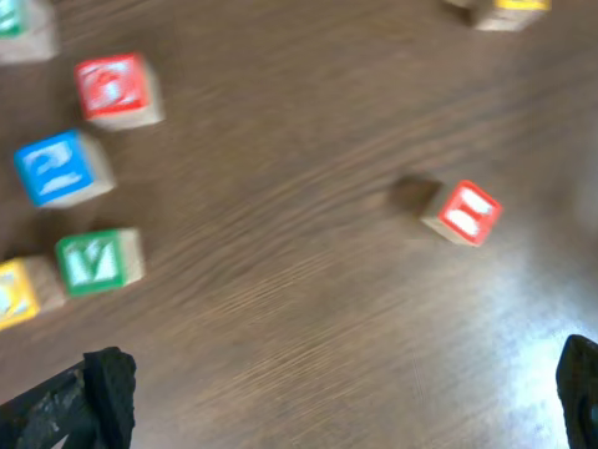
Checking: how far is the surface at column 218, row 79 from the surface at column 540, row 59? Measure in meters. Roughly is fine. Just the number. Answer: 0.22
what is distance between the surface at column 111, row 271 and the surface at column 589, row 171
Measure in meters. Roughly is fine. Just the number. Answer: 0.32
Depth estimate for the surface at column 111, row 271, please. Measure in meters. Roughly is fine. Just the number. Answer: 0.22
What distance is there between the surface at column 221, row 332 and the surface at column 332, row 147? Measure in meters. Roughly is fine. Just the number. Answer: 0.14
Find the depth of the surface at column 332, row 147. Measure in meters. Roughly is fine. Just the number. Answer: 0.26
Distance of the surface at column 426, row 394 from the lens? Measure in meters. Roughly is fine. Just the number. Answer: 0.27
